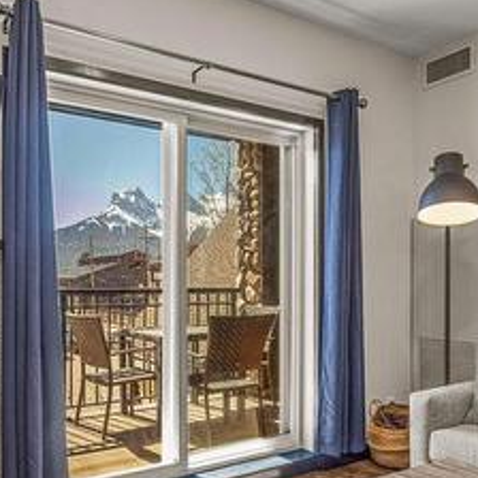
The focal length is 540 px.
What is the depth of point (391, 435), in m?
3.10
